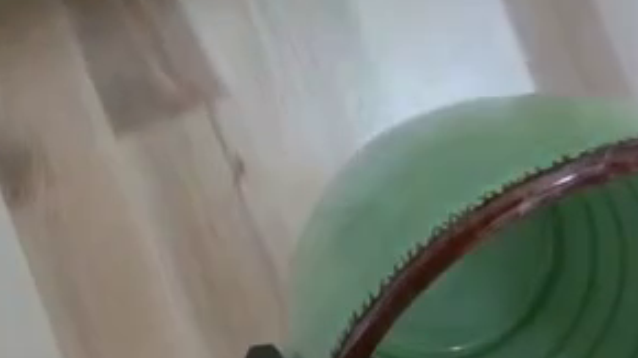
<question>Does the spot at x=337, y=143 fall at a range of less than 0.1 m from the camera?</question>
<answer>No.</answer>
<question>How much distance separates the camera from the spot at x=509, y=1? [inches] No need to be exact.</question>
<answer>10 in.</answer>
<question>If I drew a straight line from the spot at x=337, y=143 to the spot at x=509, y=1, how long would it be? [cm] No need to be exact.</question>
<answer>7 cm.</answer>
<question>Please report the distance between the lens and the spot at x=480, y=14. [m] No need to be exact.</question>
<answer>0.24 m.</answer>
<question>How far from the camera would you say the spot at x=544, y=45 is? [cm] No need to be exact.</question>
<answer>24 cm.</answer>
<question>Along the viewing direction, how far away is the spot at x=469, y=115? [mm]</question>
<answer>229 mm.</answer>
